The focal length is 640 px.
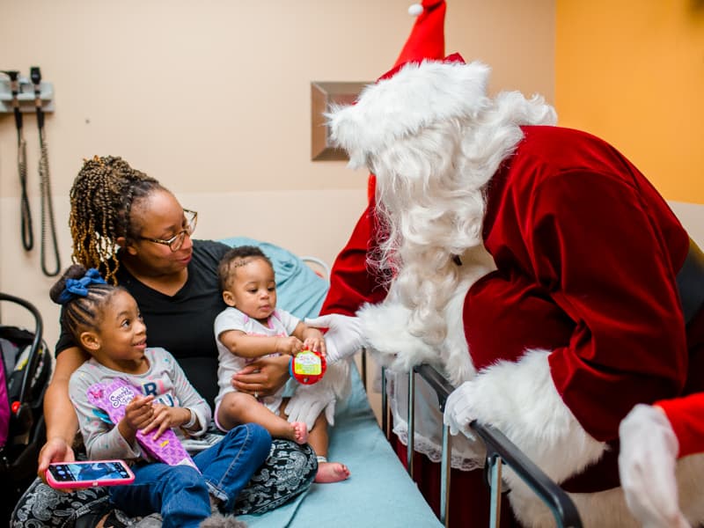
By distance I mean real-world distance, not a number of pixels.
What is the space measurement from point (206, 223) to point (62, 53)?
38.8 inches

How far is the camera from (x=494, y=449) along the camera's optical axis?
124 centimetres

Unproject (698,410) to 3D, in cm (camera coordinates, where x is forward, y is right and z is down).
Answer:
(103, 56, 24)

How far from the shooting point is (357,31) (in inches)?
120

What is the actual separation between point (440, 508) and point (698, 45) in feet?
5.66

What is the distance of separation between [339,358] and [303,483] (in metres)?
0.37

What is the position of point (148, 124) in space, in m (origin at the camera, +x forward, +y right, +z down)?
(2.98, -0.95, -0.65)

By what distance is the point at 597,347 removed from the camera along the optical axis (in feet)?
3.78

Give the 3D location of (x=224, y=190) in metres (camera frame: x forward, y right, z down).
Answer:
(3.08, -0.61, -0.35)

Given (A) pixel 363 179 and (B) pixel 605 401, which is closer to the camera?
(B) pixel 605 401

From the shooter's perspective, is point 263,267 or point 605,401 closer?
point 605,401

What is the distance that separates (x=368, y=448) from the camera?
78.9 inches

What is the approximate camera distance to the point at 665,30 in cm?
232

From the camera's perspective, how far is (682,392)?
4.34ft

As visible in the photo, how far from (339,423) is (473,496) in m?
0.57

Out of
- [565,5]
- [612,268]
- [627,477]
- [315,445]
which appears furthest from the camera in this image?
[565,5]

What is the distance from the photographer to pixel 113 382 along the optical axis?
5.60ft

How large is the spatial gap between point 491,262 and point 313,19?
191 centimetres

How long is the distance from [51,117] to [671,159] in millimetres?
2604

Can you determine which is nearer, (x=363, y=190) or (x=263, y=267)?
(x=263, y=267)

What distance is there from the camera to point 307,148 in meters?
3.10

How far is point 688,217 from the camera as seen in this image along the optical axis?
2242 mm

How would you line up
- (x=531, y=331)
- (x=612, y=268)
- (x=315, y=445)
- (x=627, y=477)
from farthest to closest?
1. (x=315, y=445)
2. (x=531, y=331)
3. (x=612, y=268)
4. (x=627, y=477)
